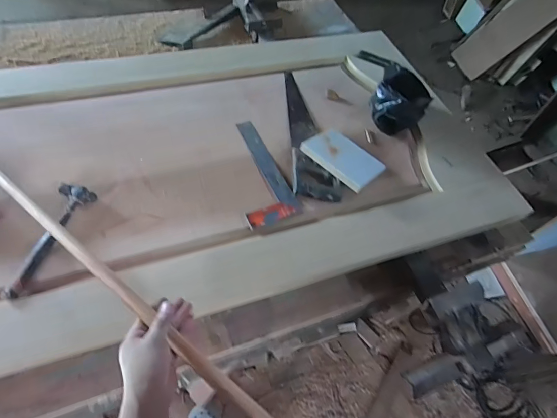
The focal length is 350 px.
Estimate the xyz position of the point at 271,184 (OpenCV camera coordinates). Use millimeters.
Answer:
(-16, -57, 819)

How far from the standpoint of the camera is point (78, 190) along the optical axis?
28.53 inches

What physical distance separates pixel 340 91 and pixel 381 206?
409 mm

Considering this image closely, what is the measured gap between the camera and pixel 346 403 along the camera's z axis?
4.557 ft

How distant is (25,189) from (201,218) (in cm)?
36.2

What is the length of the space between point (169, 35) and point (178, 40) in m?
0.053

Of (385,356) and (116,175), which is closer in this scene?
(116,175)

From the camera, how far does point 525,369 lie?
5.251 ft

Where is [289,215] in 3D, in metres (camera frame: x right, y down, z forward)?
(0.023, 0.014, 0.774)

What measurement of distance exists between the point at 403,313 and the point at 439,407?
0.374m

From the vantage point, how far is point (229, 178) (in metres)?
0.815

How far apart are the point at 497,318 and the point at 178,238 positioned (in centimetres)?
163.7

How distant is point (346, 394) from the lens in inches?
55.28

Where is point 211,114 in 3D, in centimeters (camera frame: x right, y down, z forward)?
(-18.1, -25.5, 94.3)

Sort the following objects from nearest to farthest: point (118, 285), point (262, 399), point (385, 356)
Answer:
point (118, 285) → point (262, 399) → point (385, 356)

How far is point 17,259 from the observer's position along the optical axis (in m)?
0.681

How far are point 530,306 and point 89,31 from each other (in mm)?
2109

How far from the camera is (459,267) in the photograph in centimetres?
82.9

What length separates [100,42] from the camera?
3.969 ft

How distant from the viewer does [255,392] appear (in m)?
1.356

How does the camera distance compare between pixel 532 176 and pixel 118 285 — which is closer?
pixel 118 285

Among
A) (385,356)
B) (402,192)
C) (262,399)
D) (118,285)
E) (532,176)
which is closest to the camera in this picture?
(118,285)

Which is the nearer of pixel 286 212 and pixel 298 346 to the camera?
pixel 286 212
